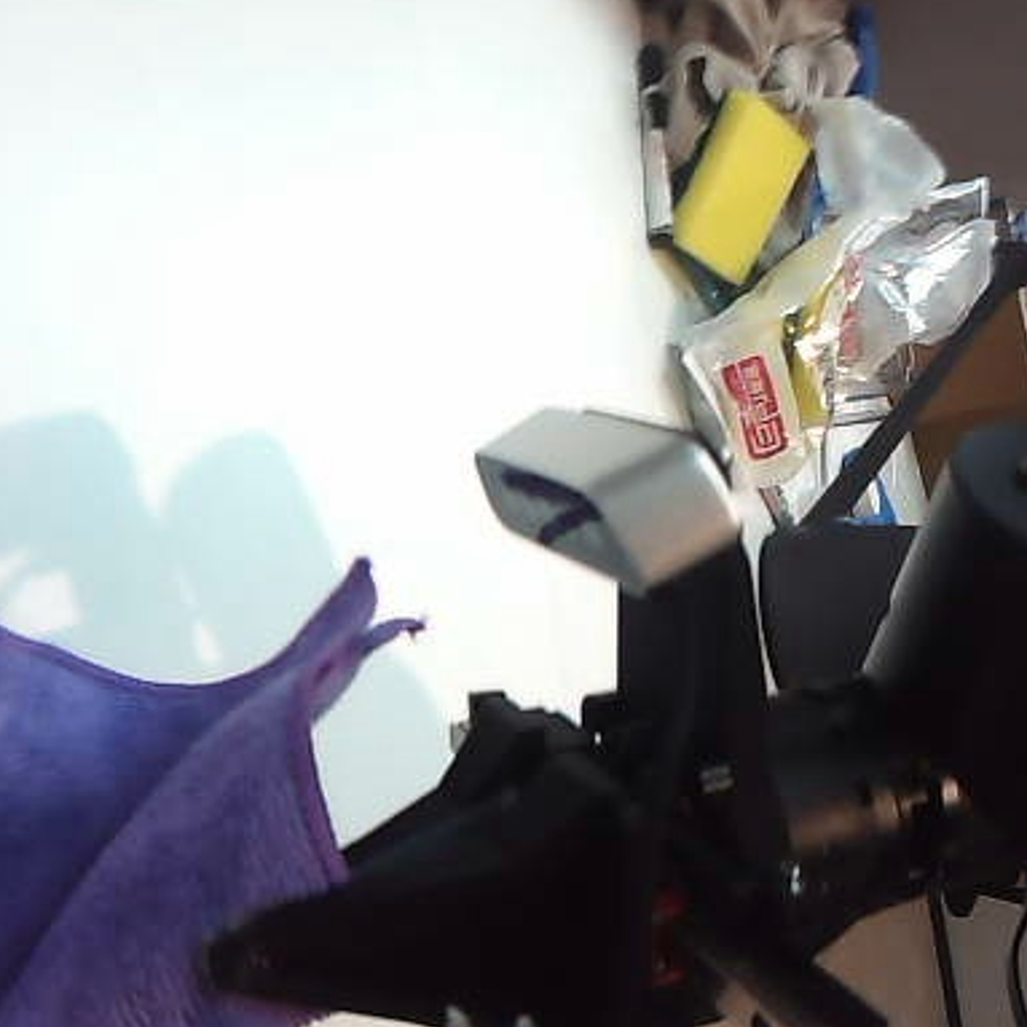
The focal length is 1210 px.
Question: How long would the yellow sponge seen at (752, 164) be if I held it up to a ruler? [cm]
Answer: 10.5 cm

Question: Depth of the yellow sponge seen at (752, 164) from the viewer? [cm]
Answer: 80.4 cm

